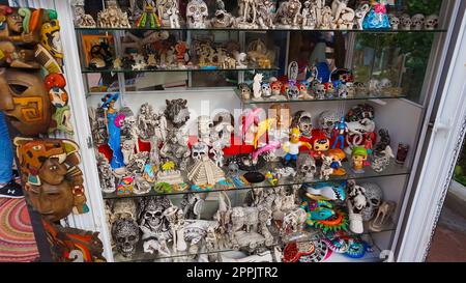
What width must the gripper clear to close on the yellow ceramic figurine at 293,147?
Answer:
About 0.3 feet
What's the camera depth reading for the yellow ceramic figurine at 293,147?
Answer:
About 4.7 feet
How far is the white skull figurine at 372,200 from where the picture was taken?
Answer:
About 4.9 feet
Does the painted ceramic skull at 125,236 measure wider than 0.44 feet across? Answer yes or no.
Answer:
No
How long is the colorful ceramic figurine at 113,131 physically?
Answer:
About 0.8 feet
